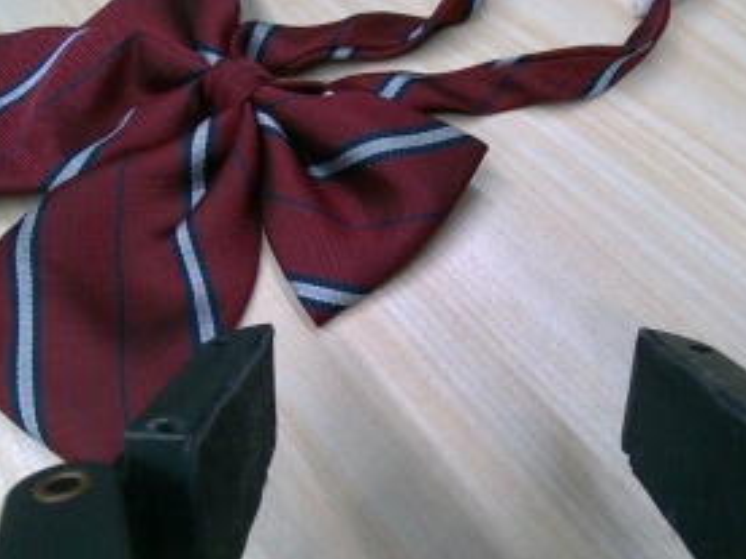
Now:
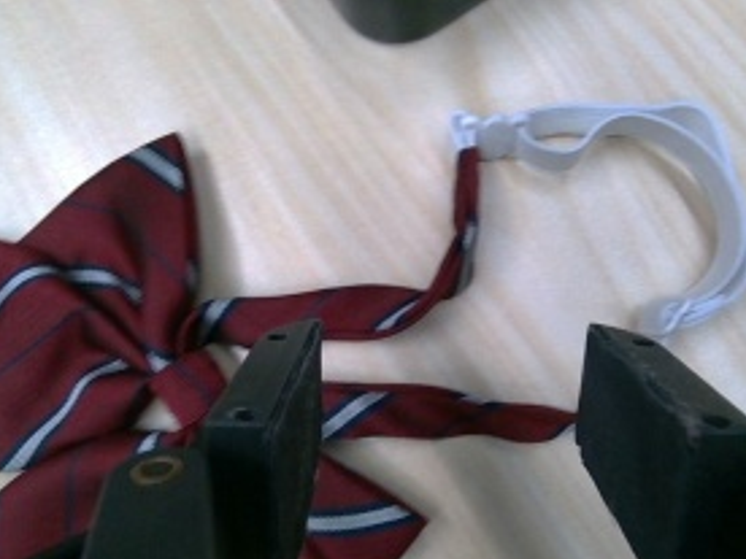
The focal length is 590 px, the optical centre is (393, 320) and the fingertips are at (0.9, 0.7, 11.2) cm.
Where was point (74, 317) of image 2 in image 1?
[132, 41]
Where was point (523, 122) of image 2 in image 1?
out of view
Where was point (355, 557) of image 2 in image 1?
[422, 177]
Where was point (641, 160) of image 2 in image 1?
out of view
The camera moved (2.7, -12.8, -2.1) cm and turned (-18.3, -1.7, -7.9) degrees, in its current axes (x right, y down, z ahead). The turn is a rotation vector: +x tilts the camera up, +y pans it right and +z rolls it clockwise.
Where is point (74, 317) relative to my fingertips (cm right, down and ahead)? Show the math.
In image 1: (132, 41)
Lens distortion: small
Without the rotation = (132, 41) rotated by (18.3, 1.7, 7.9) degrees = (154, -280)
Shift in y = -280 - 317 = -597 px
Pixels from centre = -280 - 320 = -600 px
Depth = (focal length * move down - pixels from centre * move ahead) / shift = (590 * (-12.8) - (-600) * (-2.1)) / (-597) = (-7552 - 1260) / (-597) = -8812 / (-597) = 14.8 cm
Right of the camera = (x - centre x) * depth / focal length = (74 - 393) * 14.8 / 590 = -8.0 cm
Down from the camera = (y - centre y) * depth / focal length = (317 - 320) * 14.8 / 590 = -0.1 cm
Offset = (right, down, depth) - fingertips = (-8.0, -0.1, 14.8) - (0.9, 0.7, 11.2) = (-8.9, -0.8, 3.6) cm
Between the fingers? no
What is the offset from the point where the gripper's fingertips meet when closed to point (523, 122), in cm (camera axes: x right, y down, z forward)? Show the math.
In image 1: out of view, so can't triangulate
Depth by eye: about 14.9 cm
Right of the camera = (x - centre x) * depth / focal length = (523 - 393) * 14.9 / 590 = 3.3 cm
Down from the camera = (y - centre y) * depth / focal length = (122 - 320) * 14.9 / 590 = -5.0 cm
Offset = (right, down, depth) - fingertips = (3.3, -5.0, 14.9) - (0.9, 0.7, 11.2) = (2.4, -5.7, 3.7) cm
Between the fingers? no
